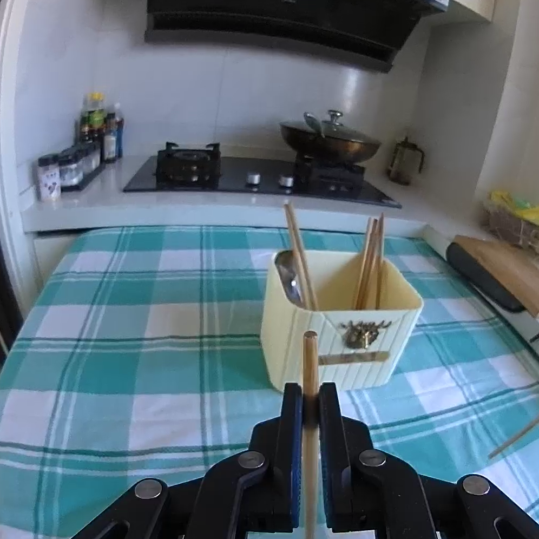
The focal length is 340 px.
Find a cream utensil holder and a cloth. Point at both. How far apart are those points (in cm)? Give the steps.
Cream utensil holder: at (362, 346), depth ≈ 35.3 cm
Cloth: at (133, 373), depth ≈ 35.7 cm
Gap in the image plane ≈ 26.9 cm
Depth gap = 35.7 - 35.3 = 0.4 cm
Straight-line distance = √(gap in the image plane² + depth gap²) = √(26.9² + 0.4²) = 26.9 cm
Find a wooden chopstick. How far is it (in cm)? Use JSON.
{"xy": [310, 341], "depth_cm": 14.5}
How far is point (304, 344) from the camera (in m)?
0.14
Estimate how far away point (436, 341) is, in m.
0.52
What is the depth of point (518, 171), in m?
0.91
